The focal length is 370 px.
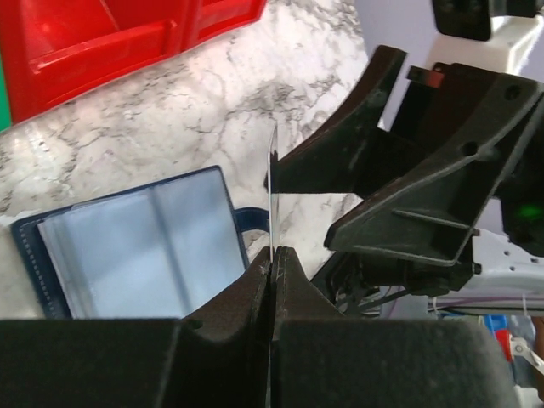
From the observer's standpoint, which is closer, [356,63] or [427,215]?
[427,215]

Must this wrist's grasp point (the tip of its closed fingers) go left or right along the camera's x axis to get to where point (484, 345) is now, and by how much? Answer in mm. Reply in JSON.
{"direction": "right", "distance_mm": 17}

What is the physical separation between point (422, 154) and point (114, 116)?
0.197 m

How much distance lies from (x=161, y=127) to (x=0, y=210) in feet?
0.385

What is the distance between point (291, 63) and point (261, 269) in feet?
1.233

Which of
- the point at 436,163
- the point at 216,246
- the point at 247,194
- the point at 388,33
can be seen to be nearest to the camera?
the point at 436,163

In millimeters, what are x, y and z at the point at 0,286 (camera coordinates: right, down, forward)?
(-133, 41, 187)

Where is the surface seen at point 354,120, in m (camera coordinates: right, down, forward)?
(0.051, -0.052, 0.226)

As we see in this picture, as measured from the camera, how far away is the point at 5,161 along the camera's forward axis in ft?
0.641

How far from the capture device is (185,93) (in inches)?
11.76

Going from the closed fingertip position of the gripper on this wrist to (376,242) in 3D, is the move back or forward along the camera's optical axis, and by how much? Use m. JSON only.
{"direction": "forward", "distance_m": 0.030}

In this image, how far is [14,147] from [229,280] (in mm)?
167

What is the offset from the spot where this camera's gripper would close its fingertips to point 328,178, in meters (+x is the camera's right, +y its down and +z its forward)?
(0.035, -0.037, 0.088)

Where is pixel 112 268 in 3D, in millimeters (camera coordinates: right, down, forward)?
(-94, 38, 223)

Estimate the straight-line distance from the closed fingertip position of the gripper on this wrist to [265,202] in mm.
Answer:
218

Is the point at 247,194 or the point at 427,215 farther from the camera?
the point at 247,194

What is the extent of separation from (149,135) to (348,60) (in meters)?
0.416

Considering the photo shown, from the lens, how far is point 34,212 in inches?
7.98

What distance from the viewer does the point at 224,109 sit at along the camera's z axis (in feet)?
1.095

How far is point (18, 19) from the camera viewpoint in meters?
0.144

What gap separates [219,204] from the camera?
0.301m

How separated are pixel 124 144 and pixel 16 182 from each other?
2.72 inches

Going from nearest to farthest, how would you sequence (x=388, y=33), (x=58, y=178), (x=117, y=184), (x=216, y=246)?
(x=58, y=178) < (x=117, y=184) < (x=216, y=246) < (x=388, y=33)

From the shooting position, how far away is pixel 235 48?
14.08 inches

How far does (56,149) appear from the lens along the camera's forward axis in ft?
0.709

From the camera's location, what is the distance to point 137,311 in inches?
9.14

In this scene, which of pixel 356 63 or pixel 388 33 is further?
pixel 388 33
